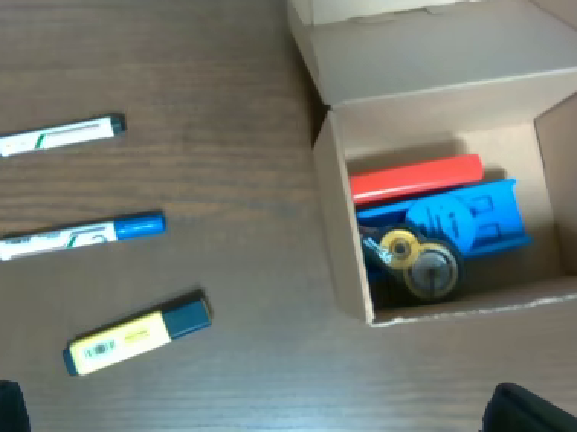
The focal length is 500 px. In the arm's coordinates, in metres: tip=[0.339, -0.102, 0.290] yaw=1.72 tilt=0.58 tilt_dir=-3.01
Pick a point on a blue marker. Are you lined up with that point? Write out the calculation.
Blue marker: at (77, 234)
Going straight down, the gripper lands at: (244, 325)
Error right in the image ~ -0.131 m
Error up in the image ~ 0.068 m
Image right, in the arm's axes = (cos(yaw), sin(yaw)) = (cos(1.72), sin(1.72)) = (-0.149, 0.989)
Image up, in the arm's axes = (-sin(yaw), cos(yaw)) = (-0.989, -0.149)
Move = error right * image right + error up * image up = -0.131 * (-0.149, 0.989) + 0.068 * (-0.989, -0.149) = (-0.048, -0.140) m
Goal = tip + move = (0.339, -0.102) + (-0.048, -0.140) = (0.291, -0.242) m
Distance to move = sqrt((-0.048)**2 + (-0.140)**2) = 0.148 m
Lined up (within 0.02 m)? 0.148 >= 0.02, so no
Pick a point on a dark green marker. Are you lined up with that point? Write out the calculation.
Dark green marker: at (40, 139)
Going straight down, the gripper lands at: (244, 325)
Error right in the image ~ -0.164 m
Error up in the image ~ 0.145 m
Image right, in the arm's axes = (cos(yaw), sin(yaw)) = (cos(1.72), sin(1.72)) = (-0.149, 0.989)
Image up, in the arm's axes = (-sin(yaw), cos(yaw)) = (-0.989, -0.149)
Move = error right * image right + error up * image up = -0.164 * (-0.149, 0.989) + 0.145 * (-0.989, -0.149) = (-0.119, -0.184) m
Goal = tip + move = (0.339, -0.102) + (-0.119, -0.184) = (0.220, -0.286) m
Distance to move = sqrt((-0.119)**2 + (-0.184)**2) = 0.219 m
Lined up (within 0.02 m)? 0.219 >= 0.02, so no
